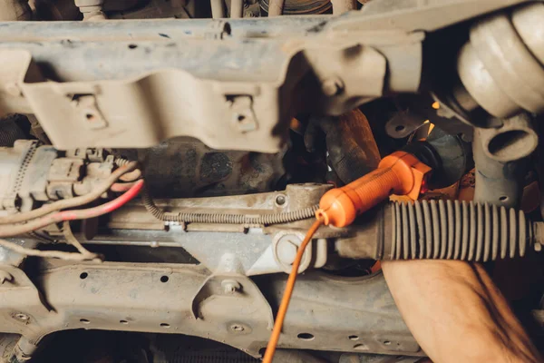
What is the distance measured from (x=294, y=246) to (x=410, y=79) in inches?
13.5

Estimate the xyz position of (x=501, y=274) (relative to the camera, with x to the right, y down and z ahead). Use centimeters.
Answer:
(55, 22, 100)

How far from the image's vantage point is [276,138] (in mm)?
581

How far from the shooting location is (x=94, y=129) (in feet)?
1.97

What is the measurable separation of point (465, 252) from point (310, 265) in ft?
0.85

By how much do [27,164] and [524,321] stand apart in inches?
38.5

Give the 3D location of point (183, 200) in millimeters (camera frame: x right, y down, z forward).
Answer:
(-180, 38, 855)

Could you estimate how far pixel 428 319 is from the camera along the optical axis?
2.33 feet

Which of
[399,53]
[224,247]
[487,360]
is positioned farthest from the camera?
[224,247]

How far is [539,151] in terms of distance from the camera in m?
0.75

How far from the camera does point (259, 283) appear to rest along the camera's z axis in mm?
864

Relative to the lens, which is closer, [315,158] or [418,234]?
[418,234]

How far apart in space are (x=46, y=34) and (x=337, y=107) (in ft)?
1.58

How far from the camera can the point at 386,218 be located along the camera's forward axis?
0.73 meters

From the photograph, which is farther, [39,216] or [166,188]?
[166,188]

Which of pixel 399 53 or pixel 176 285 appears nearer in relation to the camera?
pixel 399 53

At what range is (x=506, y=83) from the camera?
1.67ft

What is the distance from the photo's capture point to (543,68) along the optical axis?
0.49 meters

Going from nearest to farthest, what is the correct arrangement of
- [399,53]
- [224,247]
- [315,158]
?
[399,53] → [224,247] → [315,158]

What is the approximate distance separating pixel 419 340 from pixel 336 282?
7.7 inches

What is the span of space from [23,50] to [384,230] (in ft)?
2.04

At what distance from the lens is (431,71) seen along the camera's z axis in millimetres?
583

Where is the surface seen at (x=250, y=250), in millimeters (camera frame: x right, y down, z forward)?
(-40, 130, 797)
